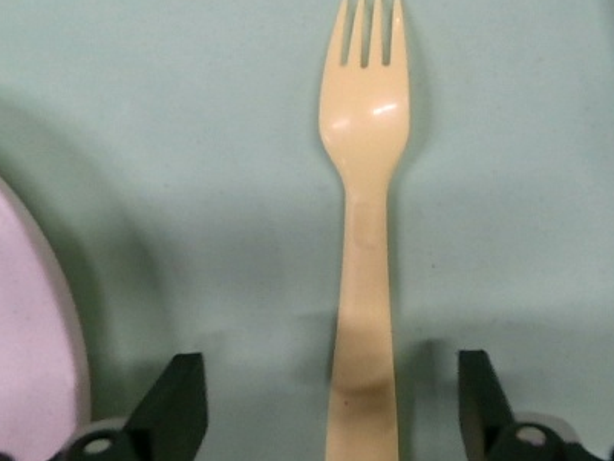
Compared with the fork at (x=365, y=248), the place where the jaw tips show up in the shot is lower.
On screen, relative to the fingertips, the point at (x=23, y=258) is higher.
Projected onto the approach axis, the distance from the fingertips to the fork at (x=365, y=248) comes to 9mm.
